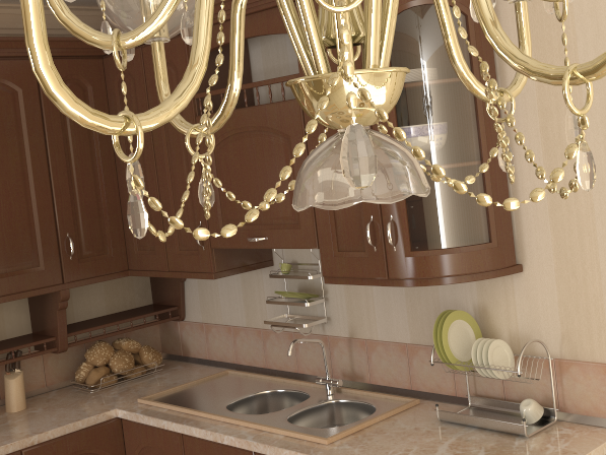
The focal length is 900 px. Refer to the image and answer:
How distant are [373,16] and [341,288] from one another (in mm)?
2845

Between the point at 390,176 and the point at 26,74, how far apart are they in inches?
130

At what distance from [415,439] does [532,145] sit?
963 mm

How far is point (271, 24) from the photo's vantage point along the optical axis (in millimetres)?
3068

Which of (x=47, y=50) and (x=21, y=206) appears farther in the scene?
(x=21, y=206)

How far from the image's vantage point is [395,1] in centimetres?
63

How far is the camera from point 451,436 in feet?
9.02

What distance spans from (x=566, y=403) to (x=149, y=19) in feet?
7.88

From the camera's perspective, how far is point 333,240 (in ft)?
9.78

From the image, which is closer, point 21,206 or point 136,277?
point 21,206

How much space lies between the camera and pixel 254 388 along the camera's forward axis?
359 centimetres

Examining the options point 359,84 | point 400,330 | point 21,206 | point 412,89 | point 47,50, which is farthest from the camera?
point 21,206

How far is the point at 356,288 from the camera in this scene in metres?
3.37

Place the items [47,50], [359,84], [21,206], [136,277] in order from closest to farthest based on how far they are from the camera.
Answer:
[47,50] < [359,84] < [21,206] < [136,277]

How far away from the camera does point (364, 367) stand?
338 cm

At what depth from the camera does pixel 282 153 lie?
122 inches

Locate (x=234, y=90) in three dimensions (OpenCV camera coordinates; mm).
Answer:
(-55, -112, 735)

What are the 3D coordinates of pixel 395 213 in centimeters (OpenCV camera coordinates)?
(28, -4, 276)

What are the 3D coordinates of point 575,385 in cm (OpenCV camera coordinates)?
(83, 48, 272)

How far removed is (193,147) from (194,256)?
16.9 inches

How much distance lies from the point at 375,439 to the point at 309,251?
93 centimetres

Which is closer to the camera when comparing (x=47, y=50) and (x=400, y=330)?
(x=47, y=50)

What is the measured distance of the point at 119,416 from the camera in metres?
3.57
